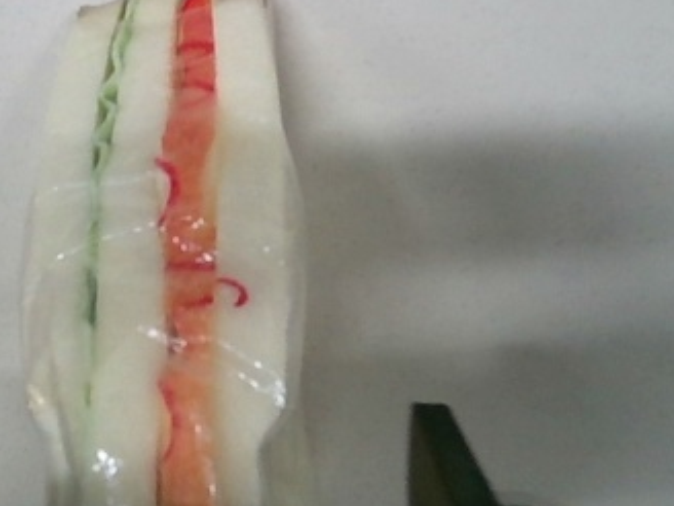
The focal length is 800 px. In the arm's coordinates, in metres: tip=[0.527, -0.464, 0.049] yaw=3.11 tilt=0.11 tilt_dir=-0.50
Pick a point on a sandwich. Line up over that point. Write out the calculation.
Sandwich: at (175, 317)
Where the gripper would land: (201, 420)
Error right in the picture ≈ 0.000 m
Error up in the picture ≈ 0.029 m
Picture right, in the arm's axes = (cos(yaw), sin(yaw)) = (cos(3.11), sin(3.11)) = (-1.000, 0.032)
Picture up, in the arm's axes = (-sin(yaw), cos(yaw)) = (-0.032, -1.000)
Move = error right × picture right + error up × picture up = 0.000 × (-1.000, 0.032) + 0.029 × (-0.032, -1.000) = (-0.001, -0.029) m
New position = tip + move = (0.527, -0.464) + (-0.001, -0.029) = (0.526, -0.493) m
Length of the move = √((-0.001)² + (-0.029)²) = 0.029 m
Lined up before moving (within 0.02 m)? 0.029 ≥ 0.02, so no
